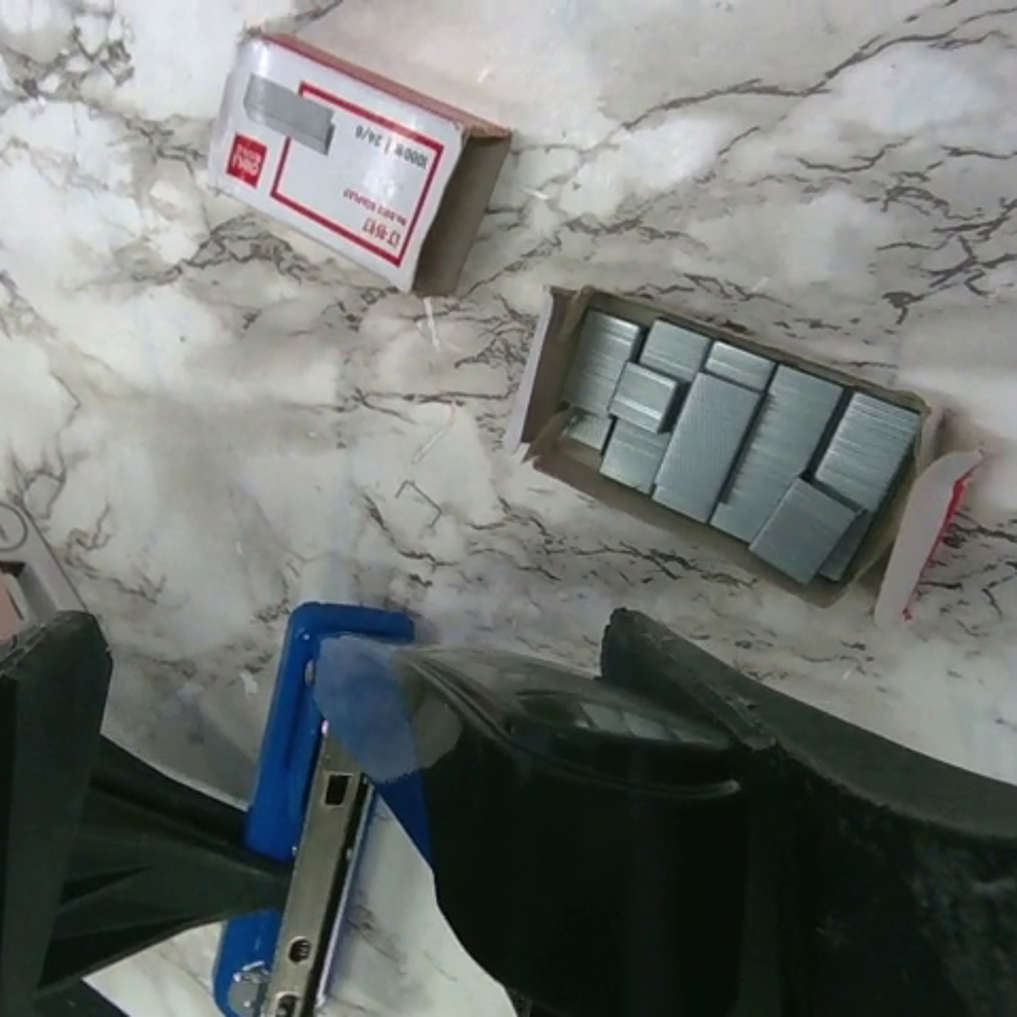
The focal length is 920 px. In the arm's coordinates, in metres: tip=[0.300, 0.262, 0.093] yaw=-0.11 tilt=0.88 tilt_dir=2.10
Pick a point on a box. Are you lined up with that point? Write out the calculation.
Box: pixel (367, 164)
Going straight down, the gripper lands at: (563, 538)
Offset right in the picture: about -0.039 m
Offset up in the picture: about 0.083 m
Picture right, in the arm's axes = (cos(yaw), sin(yaw)) = (cos(-0.11), sin(-0.11)) = (0.994, -0.110)
Picture up, in the arm's axes = (-sin(yaw), cos(yaw)) = (0.110, 0.994)
Move = offset right * picture right + offset up * picture up = -0.039 * (0.994, -0.110) + 0.083 * (0.110, 0.994) = (-0.030, 0.087) m
Target = tip + move = (0.300, 0.262) + (-0.030, 0.087) = (0.270, 0.349) m
Distance to move = sqrt((-0.030)^2 + 0.087^2) = 0.092 m
Lined up (within 0.02 m)? 0.092 >= 0.02, so no
